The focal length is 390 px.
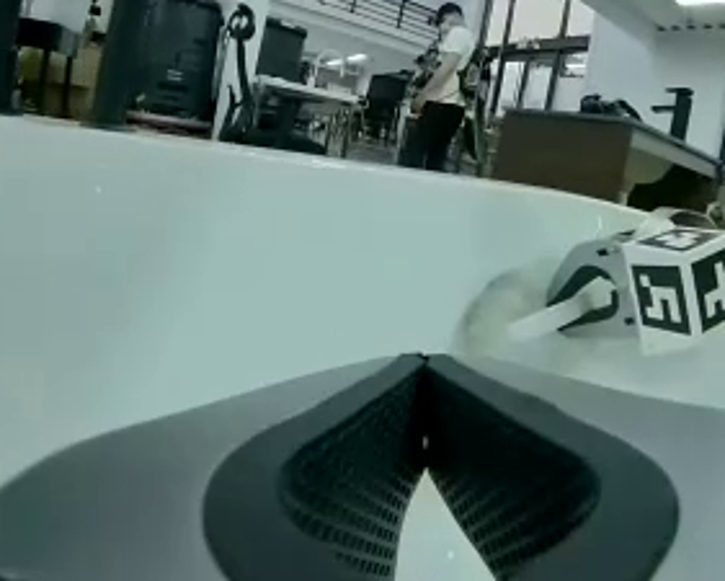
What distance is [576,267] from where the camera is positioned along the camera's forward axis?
12.89 inches

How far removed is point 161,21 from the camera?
2140 mm

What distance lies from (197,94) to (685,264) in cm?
299.4

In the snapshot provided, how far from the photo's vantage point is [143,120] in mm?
2329

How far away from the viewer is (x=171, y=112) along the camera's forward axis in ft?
7.996

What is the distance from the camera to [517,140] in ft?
3.335

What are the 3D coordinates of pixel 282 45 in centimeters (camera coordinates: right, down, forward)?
(-68.1, -184.8, 258.1)

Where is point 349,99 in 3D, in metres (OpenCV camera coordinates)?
(-0.108, -1.230, 2.316)

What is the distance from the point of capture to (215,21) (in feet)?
7.513

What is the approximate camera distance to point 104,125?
0.803ft

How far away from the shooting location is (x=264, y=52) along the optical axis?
99.22 inches

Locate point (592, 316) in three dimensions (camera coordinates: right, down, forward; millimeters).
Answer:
(212, 35, 338)

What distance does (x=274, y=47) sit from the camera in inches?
100.20
